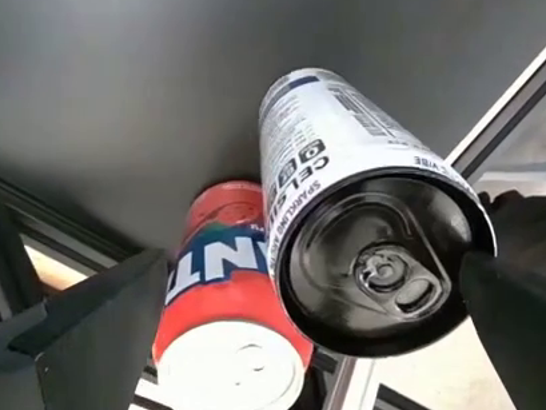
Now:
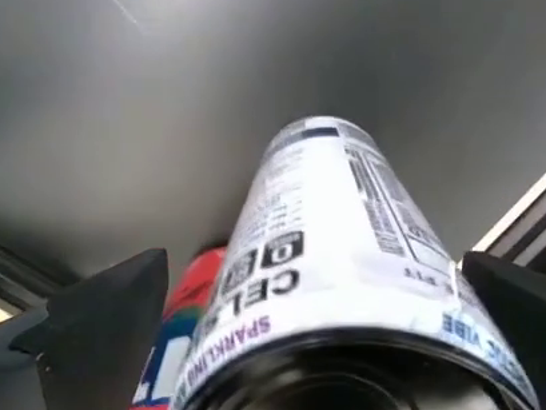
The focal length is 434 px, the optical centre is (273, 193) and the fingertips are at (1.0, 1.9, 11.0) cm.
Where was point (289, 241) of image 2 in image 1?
[313, 146]
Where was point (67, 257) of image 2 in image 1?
[88, 203]
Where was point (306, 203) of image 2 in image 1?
[315, 124]
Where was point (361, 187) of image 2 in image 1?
[348, 108]
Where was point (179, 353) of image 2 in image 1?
[216, 251]
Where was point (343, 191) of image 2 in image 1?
[338, 112]
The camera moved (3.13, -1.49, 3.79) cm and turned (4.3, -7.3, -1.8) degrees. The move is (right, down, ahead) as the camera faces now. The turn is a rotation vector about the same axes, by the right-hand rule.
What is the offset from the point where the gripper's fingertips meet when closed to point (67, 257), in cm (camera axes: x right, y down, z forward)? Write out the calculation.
Same point in image 1: (88, 203)
Lens distortion: small
Corrected for the turn = (88, 203) rotated by (-4.3, 7.3, 1.8) degrees = (149, 230)
Disparity in x = 149 - 67 = 82 px
Pixels from centre = 149 - 273 = -124 px
Depth = (focal length × move right - pixels from centre × move ahead) / disparity = (434 × 3.13 - (-124) × 3.79) / 82 = (1358.42 - (-469.96)) / 82 = 1828.38 / 82 = 22.3 cm
Right of the camera = (x - centre x) × depth / focal length = (67 - 273) × 22.3 / 434 = -10.6 cm
Down from the camera = (y - centre y) × depth / focal length = (257 - 193) × 22.3 / 434 = 3.3 cm
From the fingertips = (right, down, depth) - fingertips = (-10.6, 3.3, 22.3) - (1.0, 1.9, 11.0) = (-11.6, 1.4, 11.3) cm
Between the fingers? no
